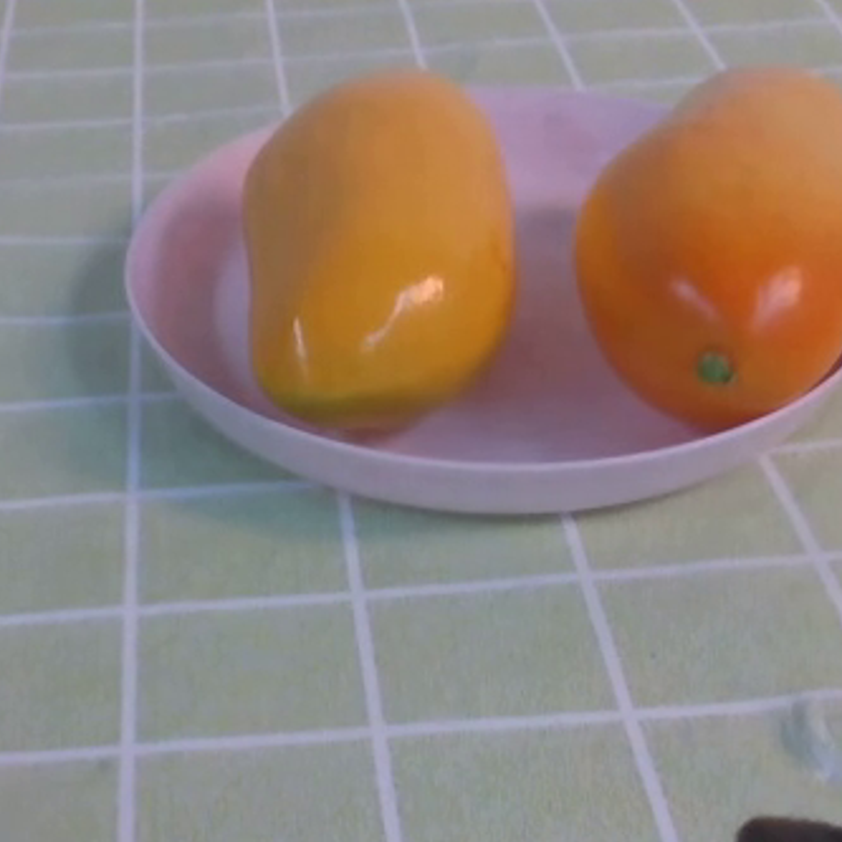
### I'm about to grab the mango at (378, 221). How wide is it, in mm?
60 millimetres

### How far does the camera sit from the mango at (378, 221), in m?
0.335 metres

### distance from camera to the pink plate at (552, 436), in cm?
36.0 centimetres

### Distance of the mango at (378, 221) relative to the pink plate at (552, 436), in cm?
6.7 centimetres

